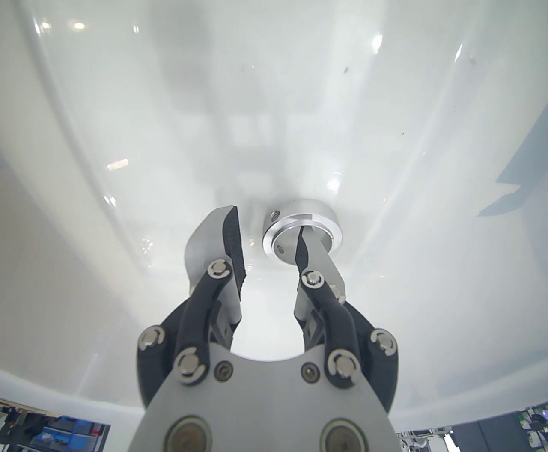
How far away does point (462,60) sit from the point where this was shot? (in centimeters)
Close to 7.5 cm.
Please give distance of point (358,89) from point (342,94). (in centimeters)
About 0.7 cm apart.
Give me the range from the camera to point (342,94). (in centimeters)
The camera is 8.5 cm from point (342,94).
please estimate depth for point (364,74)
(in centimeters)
About 8.0 cm.
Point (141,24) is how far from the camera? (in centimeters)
The camera is 6.9 cm from point (141,24).
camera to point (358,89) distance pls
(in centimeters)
Estimated at 8.4 cm.
